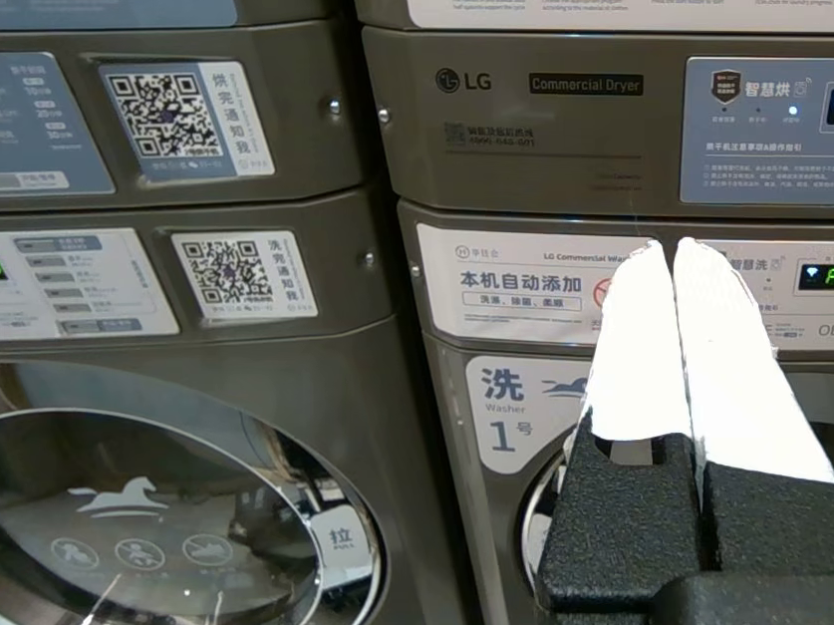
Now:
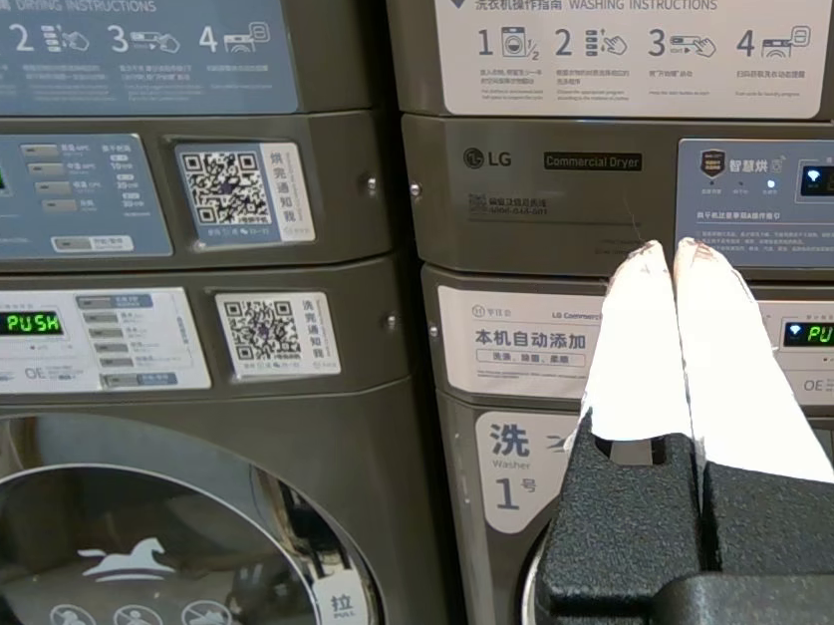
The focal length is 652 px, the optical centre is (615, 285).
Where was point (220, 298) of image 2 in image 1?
[177, 239]
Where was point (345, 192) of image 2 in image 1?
[304, 119]
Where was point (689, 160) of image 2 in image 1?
[698, 83]
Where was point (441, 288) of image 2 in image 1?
[420, 226]
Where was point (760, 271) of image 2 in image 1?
[776, 209]
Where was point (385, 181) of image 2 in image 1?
[350, 105]
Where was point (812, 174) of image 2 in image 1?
out of view
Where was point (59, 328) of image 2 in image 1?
[2, 273]
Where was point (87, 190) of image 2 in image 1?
[3, 120]
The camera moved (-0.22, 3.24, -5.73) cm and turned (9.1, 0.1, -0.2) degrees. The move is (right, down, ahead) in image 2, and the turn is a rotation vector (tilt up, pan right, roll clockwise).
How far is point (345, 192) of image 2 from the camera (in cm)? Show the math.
Match in image 1: (304, 119)
Lens distortion: small
Without the rotation = (304, 119) rotated by (-9.1, -0.1, 0.2) degrees = (311, 225)
Shift in x = 311 − 345 = -34 px
Pixels from centre = 311 − 615 = -304 px
Depth = (focal length × move right − pixels from centre × move ahead) / shift = (652 × (-0.22) − (-304) × (-5.73)) / (-34) = (-143.44 − 1741.92) / (-34) = -1885.36 / (-34) = 55.5 cm
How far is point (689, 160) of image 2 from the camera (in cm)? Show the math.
Match in image 1: (698, 83)
Lens distortion: small
Without the rotation = (698, 83) rotated by (-9.1, -0.1, 0.2) degrees = (694, 192)
Shift in y = 192 − 160 = 32 px
Pixels from centre = 192 − 285 = -93 px
Depth = (focal length × move down − pixels from centre × move ahead) / shift = (652 × 3.24 − (-93) × (-5.73)) / 32 = (2112.48 − 532.89) / 32 = 1579.59 / 32 = 49.4 cm
